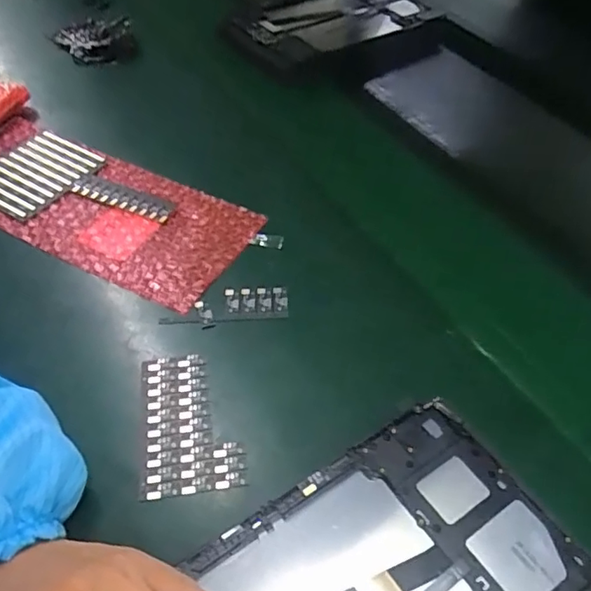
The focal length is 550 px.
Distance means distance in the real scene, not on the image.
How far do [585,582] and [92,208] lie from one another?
431 mm

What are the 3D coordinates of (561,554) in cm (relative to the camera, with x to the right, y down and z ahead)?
(13.4, 13.0, 26.6)

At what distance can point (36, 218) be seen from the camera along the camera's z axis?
1.540 ft

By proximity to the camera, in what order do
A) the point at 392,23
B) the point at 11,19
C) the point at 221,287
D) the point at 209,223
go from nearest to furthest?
the point at 221,287, the point at 209,223, the point at 392,23, the point at 11,19

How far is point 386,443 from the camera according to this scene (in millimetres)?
304

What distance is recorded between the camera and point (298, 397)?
1.642 ft

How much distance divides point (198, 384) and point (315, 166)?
1.464 ft

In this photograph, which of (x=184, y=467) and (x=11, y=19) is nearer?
(x=184, y=467)

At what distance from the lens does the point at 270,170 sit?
0.826m

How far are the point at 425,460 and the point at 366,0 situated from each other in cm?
62.7

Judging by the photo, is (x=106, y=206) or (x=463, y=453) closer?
(x=463, y=453)

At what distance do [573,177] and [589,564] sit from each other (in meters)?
0.428

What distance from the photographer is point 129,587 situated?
0.772ft

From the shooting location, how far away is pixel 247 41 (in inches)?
25.58

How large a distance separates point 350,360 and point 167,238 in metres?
0.178

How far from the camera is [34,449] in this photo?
284mm

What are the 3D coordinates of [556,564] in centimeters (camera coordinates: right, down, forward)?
(13.0, 13.4, 26.3)

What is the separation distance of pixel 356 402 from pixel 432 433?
174 mm

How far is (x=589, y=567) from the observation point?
26.1 centimetres

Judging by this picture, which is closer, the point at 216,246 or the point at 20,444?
the point at 20,444

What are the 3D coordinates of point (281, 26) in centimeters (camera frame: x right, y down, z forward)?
(-1.6, -31.2, 67.3)

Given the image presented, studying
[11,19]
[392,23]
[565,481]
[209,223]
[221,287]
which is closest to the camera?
[565,481]

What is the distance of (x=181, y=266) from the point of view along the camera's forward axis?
16.77 inches
